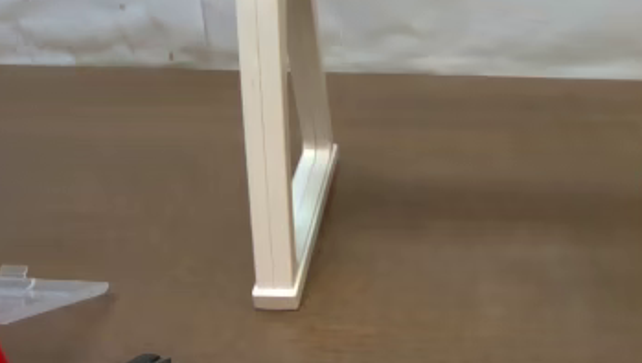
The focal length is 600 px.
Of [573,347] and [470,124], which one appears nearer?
[573,347]

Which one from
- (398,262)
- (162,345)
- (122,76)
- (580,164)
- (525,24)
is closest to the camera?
(162,345)

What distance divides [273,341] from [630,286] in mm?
214

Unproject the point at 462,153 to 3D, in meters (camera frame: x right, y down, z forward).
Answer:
(0.118, -0.023, 0.487)

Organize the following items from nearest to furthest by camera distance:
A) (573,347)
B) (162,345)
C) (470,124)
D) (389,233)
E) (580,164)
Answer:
(573,347), (162,345), (389,233), (580,164), (470,124)

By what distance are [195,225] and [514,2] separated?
371mm

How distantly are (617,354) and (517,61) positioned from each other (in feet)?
1.220

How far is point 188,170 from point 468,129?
234mm

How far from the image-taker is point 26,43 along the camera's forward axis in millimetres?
686

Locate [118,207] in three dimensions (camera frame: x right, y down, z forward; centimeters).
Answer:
(-14.1, 1.8, 46.0)

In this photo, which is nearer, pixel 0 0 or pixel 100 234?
pixel 100 234

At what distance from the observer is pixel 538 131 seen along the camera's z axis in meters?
0.507

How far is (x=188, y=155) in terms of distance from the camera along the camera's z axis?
1.685 ft

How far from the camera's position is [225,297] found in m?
0.371

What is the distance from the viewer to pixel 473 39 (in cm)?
59.8

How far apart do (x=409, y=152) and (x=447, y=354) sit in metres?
0.214

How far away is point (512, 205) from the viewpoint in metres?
0.423

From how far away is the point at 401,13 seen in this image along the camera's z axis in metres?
0.599

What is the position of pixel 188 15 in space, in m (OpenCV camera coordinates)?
(-0.130, -0.168, 0.638)

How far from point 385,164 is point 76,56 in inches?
15.10

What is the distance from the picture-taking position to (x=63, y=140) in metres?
0.548

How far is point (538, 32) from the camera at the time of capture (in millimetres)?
582

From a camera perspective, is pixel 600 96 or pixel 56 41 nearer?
pixel 600 96
